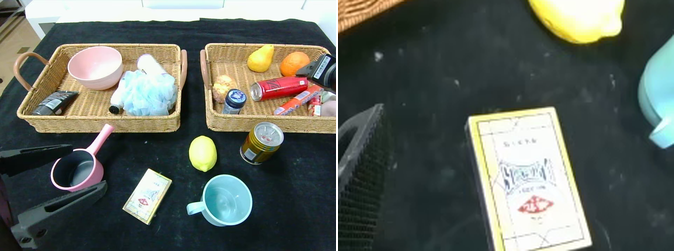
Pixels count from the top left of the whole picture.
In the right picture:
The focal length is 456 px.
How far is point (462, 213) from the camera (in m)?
0.290
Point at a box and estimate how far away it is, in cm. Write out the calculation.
Pixel: (528, 184)
Endpoints: (482, 192), (573, 175)
Span in the image = √((573 − 482)² + (192 − 175)²) = 93 px
True span ≈ 6.2 cm
Depth = focal length × true span ÷ span in the image = 456 × 6.2 ÷ 93 = 30.4 cm
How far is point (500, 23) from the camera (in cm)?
35.8
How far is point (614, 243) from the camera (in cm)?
30.6
